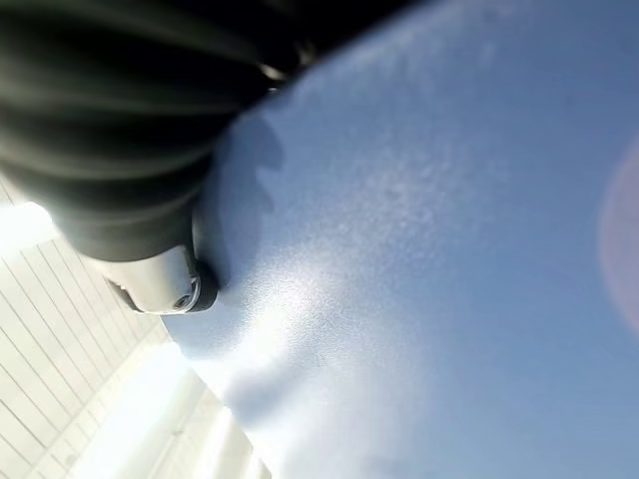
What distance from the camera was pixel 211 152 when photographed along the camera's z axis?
7.6cm

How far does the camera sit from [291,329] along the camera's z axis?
0.393 ft

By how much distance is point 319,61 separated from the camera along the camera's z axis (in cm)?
6.3

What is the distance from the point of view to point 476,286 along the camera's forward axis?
80 mm

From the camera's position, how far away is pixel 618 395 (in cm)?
7.7

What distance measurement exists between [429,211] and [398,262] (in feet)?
0.06

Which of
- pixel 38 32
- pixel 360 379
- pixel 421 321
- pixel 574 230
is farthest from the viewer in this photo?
pixel 360 379

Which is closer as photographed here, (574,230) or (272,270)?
(574,230)

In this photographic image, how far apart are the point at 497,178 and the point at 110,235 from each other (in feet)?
0.28

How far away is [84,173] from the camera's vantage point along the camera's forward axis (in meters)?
0.06

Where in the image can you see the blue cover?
(449, 249)

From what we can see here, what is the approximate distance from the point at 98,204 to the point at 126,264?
2.3 cm

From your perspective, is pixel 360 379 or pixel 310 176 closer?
pixel 310 176

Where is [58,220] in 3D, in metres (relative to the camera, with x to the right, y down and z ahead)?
(-0.049, -0.007, 0.063)

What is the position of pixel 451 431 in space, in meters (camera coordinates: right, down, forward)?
(0.054, 0.065, 0.115)

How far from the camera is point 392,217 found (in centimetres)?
7.7

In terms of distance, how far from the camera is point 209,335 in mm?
134

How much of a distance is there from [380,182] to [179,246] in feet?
0.18
